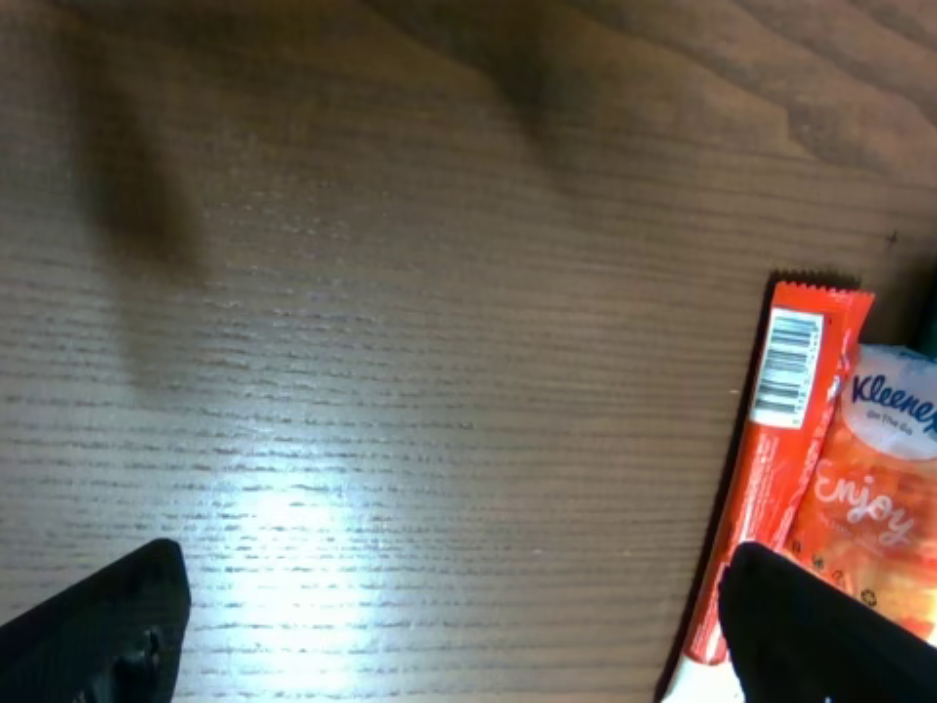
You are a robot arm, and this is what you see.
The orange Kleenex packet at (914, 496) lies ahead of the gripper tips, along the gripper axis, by 6.6 cm.
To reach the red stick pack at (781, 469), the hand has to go right.
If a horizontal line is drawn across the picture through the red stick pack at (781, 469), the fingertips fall below it.
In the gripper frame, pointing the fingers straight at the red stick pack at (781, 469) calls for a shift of 9.9 cm right and 4.2 cm down.
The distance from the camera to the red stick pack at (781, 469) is 18.8 cm.
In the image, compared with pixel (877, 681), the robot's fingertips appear higher.
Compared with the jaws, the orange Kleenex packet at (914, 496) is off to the right.
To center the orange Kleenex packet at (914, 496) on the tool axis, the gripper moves 12.7 cm right and 3.8 cm down.
